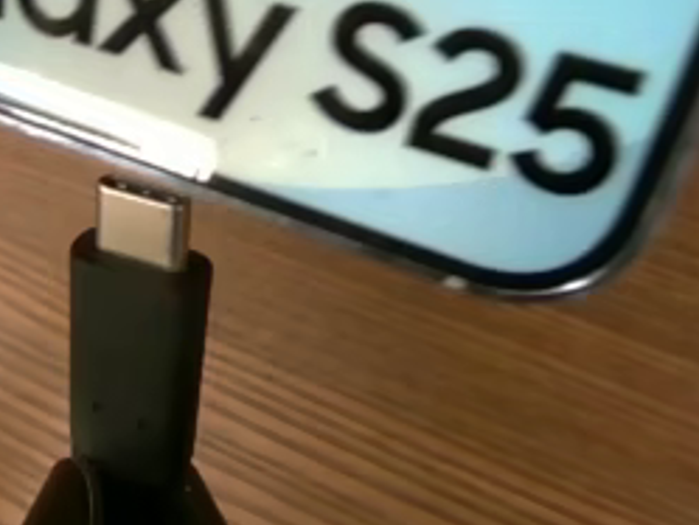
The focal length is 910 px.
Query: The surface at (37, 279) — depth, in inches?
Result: Its depth is about 12.0 in.
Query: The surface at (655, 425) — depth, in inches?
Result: Its depth is about 10.4 in.
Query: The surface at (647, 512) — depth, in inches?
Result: Its depth is about 10.6 in.
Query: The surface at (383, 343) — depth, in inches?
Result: Its depth is about 10.9 in.
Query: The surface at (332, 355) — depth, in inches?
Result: Its depth is about 11.1 in.
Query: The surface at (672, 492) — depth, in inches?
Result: Its depth is about 10.5 in.
